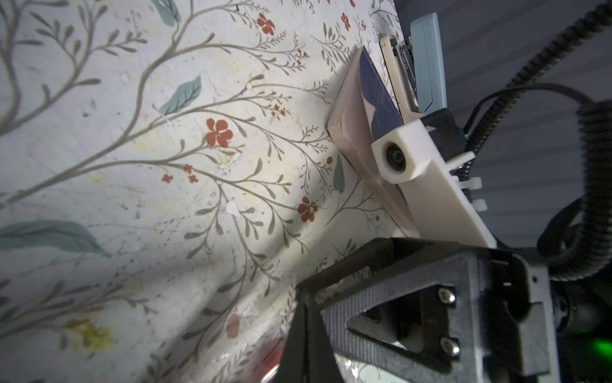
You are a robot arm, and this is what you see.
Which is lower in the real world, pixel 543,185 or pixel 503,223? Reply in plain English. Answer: It's pixel 503,223.
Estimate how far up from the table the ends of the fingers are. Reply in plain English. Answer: The tips are 36 mm up.
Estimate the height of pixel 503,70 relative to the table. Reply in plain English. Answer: It's 116 mm up.
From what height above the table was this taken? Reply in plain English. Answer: It's 110 mm up.
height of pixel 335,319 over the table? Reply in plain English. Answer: Its height is 44 mm.
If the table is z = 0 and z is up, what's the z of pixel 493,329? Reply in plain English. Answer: It's 93 mm up.
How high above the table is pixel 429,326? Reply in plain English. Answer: Its height is 70 mm.
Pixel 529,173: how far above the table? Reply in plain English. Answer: It's 126 mm up.
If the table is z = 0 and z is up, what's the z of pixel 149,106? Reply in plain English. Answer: It's 0 mm up.
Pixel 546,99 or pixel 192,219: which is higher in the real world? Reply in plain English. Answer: Pixel 546,99 is higher.
